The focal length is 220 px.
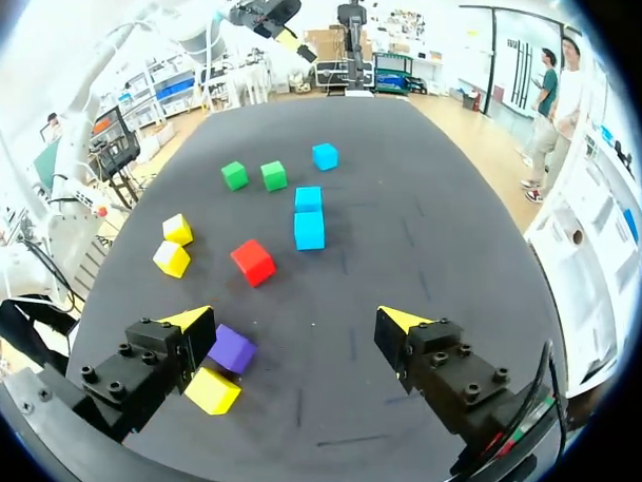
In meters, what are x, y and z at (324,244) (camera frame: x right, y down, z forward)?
(0.003, 0.003, 0.241)

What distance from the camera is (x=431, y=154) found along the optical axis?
37.1cm

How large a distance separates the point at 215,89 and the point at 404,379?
3361 mm

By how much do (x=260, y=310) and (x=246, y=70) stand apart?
9.708ft

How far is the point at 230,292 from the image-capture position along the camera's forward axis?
8.52 inches

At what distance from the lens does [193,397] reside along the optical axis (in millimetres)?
120

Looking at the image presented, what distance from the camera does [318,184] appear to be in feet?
1.055

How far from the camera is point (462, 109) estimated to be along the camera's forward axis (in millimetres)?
2810

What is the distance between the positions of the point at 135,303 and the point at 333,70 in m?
3.777

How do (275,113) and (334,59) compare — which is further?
(334,59)

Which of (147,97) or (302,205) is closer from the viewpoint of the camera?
(302,205)

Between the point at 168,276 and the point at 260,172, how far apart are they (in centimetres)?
22.2

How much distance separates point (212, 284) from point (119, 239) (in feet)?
0.797

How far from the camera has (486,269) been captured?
0.213 meters

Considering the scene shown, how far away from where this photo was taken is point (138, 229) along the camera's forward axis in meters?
0.285

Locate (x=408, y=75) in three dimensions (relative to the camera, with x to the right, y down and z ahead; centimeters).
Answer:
(164.1, -291.2, 294.0)

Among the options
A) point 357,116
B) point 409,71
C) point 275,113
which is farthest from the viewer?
point 409,71

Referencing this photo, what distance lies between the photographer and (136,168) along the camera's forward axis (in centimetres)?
207.3

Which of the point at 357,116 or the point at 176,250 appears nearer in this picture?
the point at 176,250

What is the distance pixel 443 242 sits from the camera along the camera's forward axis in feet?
0.799

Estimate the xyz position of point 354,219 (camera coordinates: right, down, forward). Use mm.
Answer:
(42, -26, 273)

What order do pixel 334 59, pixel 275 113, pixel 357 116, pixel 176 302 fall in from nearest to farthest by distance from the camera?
pixel 176 302 < pixel 357 116 < pixel 275 113 < pixel 334 59

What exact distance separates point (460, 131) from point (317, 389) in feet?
10.062
